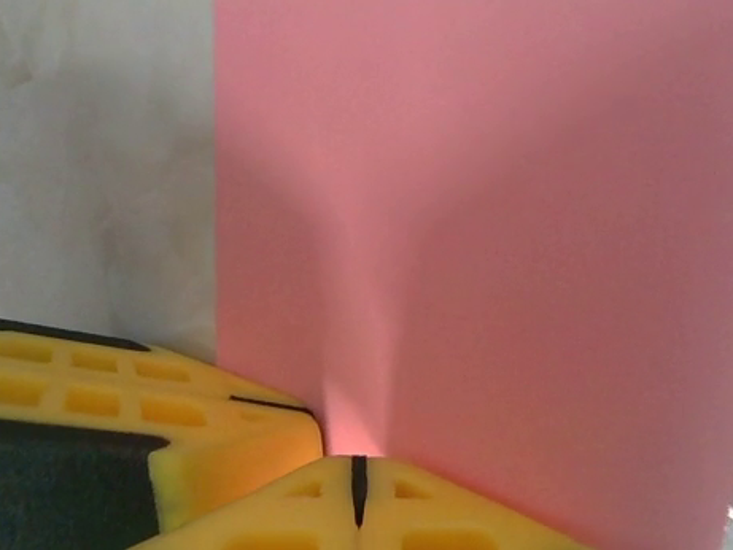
From where the picture was taken, the spot at (605, 445) is about nine centimetres away.
Of the spot at (59, 536) and the spot at (175, 97), the one sitting further away is the spot at (175, 97).
Comparing the spot at (493, 374) with the spot at (231, 356), the object at greater depth is the spot at (231, 356).
Seen from the camera, the spot at (729, 323) lies at a depth of eight centimetres.
The spot at (730, 522) sits nine centimetres from the camera.
Going straight from the spot at (59, 536) to the spot at (231, 356) covers five centimetres.
